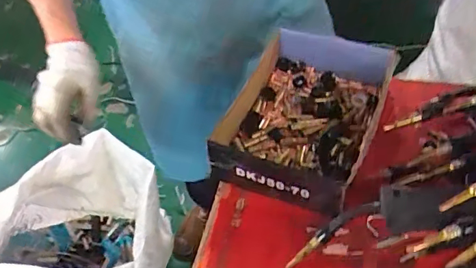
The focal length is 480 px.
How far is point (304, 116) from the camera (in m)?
0.62
